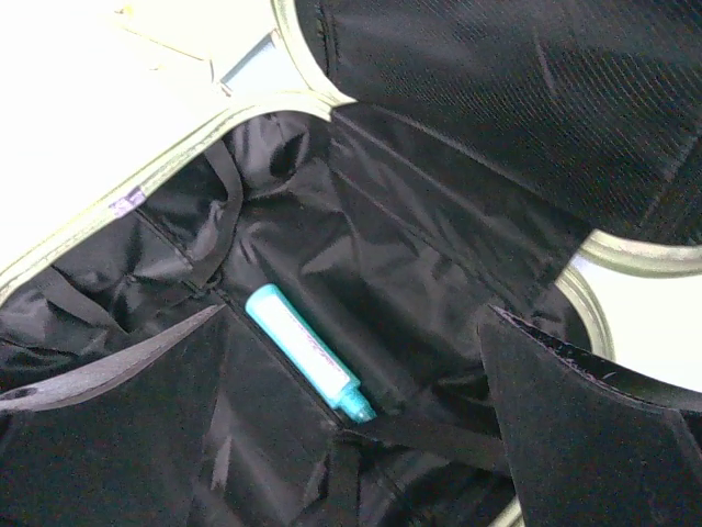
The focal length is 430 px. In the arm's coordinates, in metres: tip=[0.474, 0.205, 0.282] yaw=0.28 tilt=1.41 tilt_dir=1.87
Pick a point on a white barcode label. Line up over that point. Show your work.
White barcode label: at (315, 362)
Where the gripper would land: (385, 425)
Offset right in the image ≈ -0.062 m
Offset up in the image ≈ 0.057 m
Image right, in the arm's axes = (cos(yaw), sin(yaw)) = (cos(0.28), sin(0.28)) = (0.961, 0.276)
Image up, in the arm's axes = (-sin(yaw), cos(yaw)) = (-0.276, 0.961)
Move = offset right × image right + offset up × image up = -0.062 × (0.961, 0.276) + 0.057 × (-0.276, 0.961) = (-0.075, 0.038) m
Target = tip + move = (0.474, 0.205) + (-0.075, 0.038) = (0.399, 0.243) m
Distance to move = √((-0.075)² + 0.038²) = 0.084 m
Lined up before moving (within 0.02 m)? 0.084 ≥ 0.02, so no
